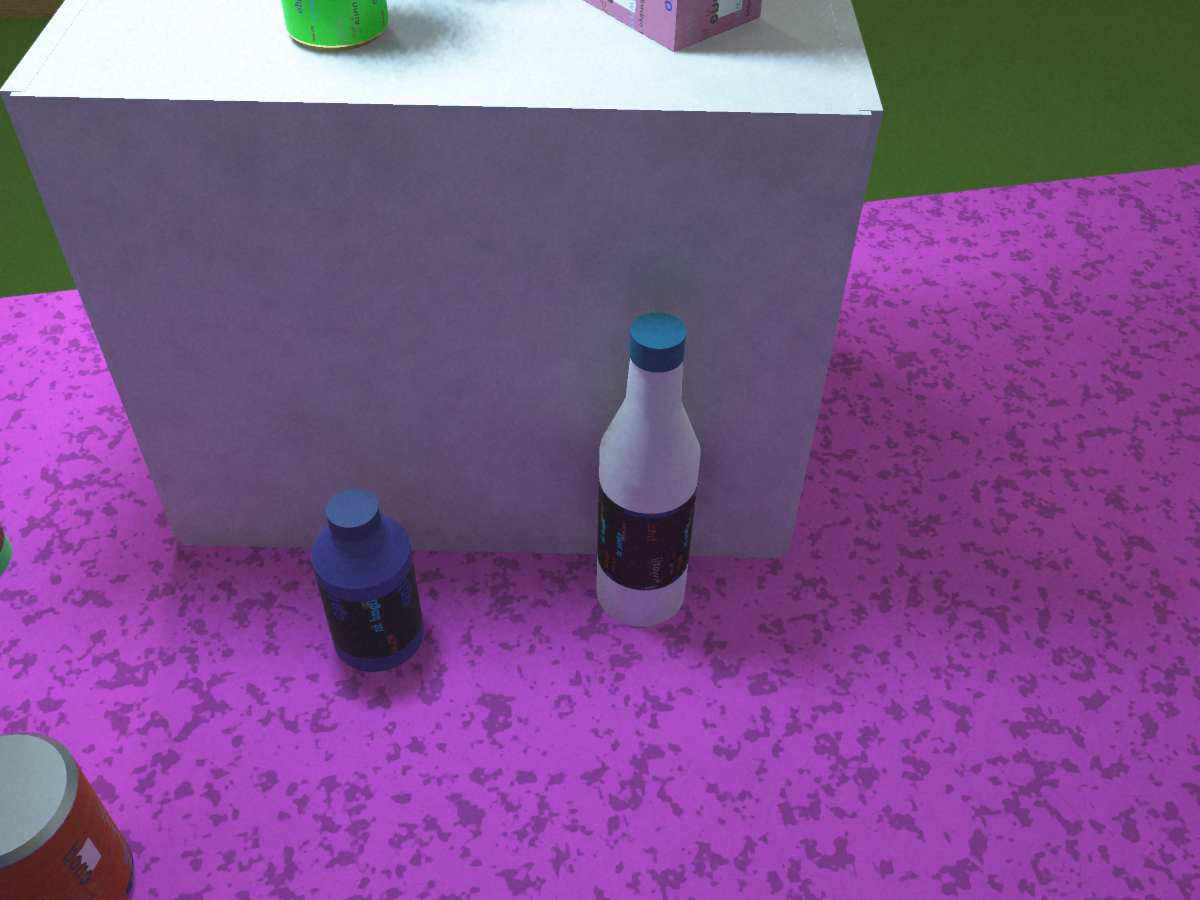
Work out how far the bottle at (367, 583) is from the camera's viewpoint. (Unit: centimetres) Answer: approx. 67.8 cm
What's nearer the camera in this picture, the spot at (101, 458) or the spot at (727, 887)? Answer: the spot at (727, 887)
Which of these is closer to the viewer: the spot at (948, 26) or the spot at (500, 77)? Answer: the spot at (500, 77)
